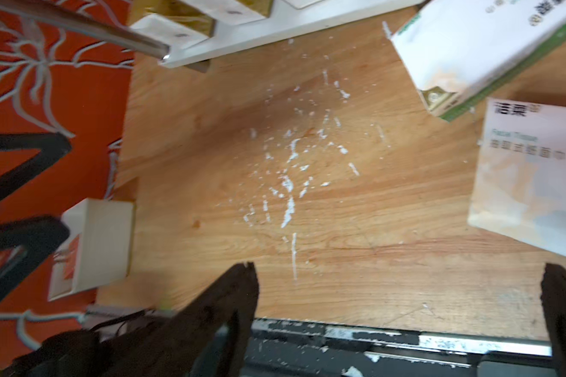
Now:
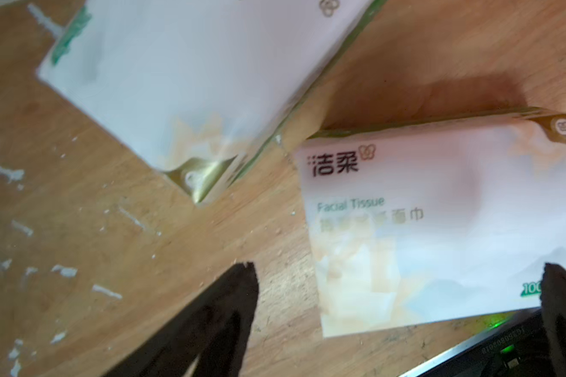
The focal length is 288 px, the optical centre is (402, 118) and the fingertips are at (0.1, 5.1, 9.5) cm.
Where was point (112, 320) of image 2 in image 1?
[349, 186]
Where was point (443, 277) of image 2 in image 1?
out of view
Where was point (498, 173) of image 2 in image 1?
out of view
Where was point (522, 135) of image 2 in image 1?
out of view
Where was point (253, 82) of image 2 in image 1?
[479, 54]
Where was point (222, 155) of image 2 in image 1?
[451, 89]
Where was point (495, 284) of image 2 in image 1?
out of view
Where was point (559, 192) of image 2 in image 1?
out of view
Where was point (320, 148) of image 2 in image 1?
[504, 100]
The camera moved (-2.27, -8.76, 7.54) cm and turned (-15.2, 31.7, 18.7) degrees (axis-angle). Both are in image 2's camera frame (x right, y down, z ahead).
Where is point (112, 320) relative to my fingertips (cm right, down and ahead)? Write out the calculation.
In image 1: (349, 186)
Lens distortion: small
With the camera's turn undone = (349, 186) rotated by (15.2, -31.7, -18.7) degrees = (173, 163)
Shift in y = 163 - 320 = -157 px
Pixels from centre = 163 - 118 = 45 px
Depth = (focal length * move down - pixels from centre * move ahead) / shift = (288 * (-8.76) - 45 * 7.54) / (-157) = (-2522.88 - 339.3) / (-157) = -2862.18 / (-157) = 18.2 cm
Right of the camera ~ -18.4 cm
Down from the camera ~ 12.0 cm
From the fingertips = (right, down, depth) - fingertips = (-18.4, 12.0, 18.2) - (0.1, 5.1, 9.5) = (-18.5, 6.9, 8.7) cm
If I closed now, would that point be between the fingertips? no
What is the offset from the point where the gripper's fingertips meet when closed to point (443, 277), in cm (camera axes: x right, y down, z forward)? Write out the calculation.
In image 1: out of view, so can't triangulate
Depth by eye ~ 13.6 cm
Right of the camera ~ 1.9 cm
Down from the camera ~ 7.0 cm
From the fingertips = (right, down, depth) - fingertips = (1.9, 7.0, 13.6) - (0.1, 5.1, 9.5) = (1.8, 1.9, 4.1) cm
If I closed now, would that point be between the fingertips? no
